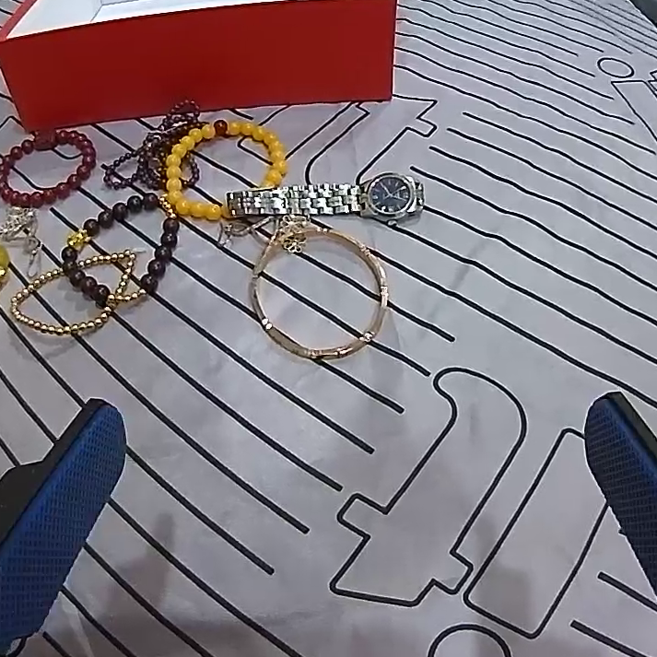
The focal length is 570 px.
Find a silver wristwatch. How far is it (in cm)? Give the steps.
Pixel: (386, 198)
Edges: (226, 197), (423, 197)
Apparent size = 423 - 226 = 197 px
Actual size ~ 9.0 cm
Distance = focal length * actual size / apparent size = 570 * 9.0 / 197 = 26.0 cm
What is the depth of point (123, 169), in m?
0.287
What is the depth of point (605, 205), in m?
0.268
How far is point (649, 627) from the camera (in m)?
0.142
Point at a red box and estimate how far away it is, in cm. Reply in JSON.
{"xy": [242, 11], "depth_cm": 26.7}
